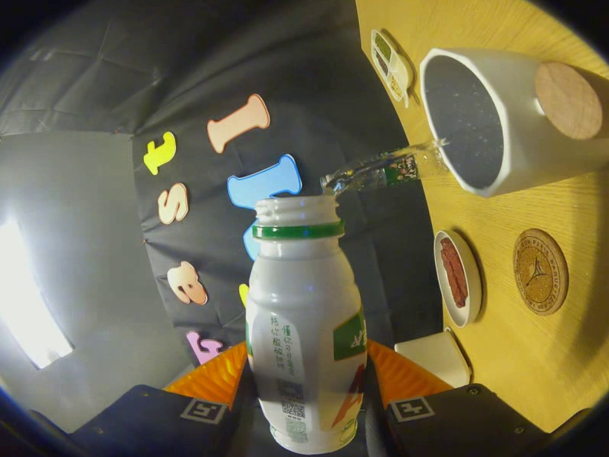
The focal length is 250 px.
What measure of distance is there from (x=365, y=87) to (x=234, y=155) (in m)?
0.504

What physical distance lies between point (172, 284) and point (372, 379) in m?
1.139

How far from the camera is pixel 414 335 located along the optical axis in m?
0.706

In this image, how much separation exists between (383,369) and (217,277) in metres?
0.921

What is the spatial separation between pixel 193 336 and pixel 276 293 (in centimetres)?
121.5

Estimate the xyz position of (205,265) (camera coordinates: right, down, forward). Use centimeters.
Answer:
(-39.1, 16.4, 92.8)

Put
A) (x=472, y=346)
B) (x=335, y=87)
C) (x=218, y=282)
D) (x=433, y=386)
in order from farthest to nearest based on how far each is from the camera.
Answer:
(x=218, y=282)
(x=335, y=87)
(x=472, y=346)
(x=433, y=386)

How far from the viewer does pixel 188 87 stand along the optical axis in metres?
0.780

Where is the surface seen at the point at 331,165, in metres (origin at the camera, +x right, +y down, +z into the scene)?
(0.079, -0.218, 0.728)

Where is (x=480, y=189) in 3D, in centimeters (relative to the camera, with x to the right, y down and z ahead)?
(8.2, -2.2, 9.5)

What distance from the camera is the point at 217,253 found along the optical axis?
0.902 metres

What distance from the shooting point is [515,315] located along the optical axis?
0.199 meters

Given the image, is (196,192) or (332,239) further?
(196,192)

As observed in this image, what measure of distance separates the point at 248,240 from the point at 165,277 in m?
0.532

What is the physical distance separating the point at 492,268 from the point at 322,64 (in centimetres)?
81.5

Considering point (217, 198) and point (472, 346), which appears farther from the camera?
point (217, 198)

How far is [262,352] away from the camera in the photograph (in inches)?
3.50

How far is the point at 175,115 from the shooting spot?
0.857 m

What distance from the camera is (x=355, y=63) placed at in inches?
24.78

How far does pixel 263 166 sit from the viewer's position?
2.601 ft

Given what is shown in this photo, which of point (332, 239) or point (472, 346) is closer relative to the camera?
point (332, 239)

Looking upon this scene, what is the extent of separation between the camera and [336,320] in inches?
3.37

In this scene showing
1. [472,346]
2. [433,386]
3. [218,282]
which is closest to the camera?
[433,386]
